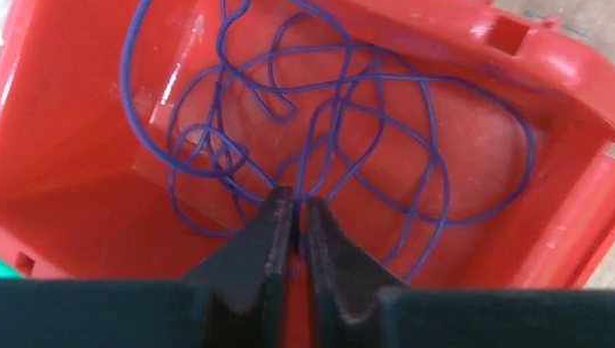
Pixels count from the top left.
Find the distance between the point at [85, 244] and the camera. 6.2in
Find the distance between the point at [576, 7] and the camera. 6.4in
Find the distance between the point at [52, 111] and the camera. 6.2in
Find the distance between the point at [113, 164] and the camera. 8.0in
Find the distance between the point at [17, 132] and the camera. 5.9in
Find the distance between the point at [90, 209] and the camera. 7.0in
